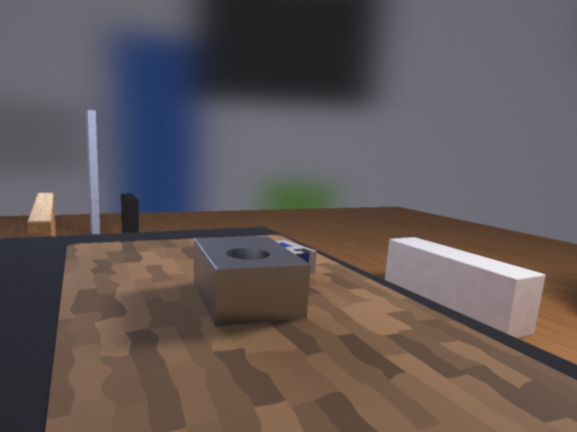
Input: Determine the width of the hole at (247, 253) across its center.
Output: 4.1 cm
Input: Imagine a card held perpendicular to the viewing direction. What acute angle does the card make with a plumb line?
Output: 9°
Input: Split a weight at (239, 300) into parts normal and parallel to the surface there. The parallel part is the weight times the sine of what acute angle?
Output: 90°
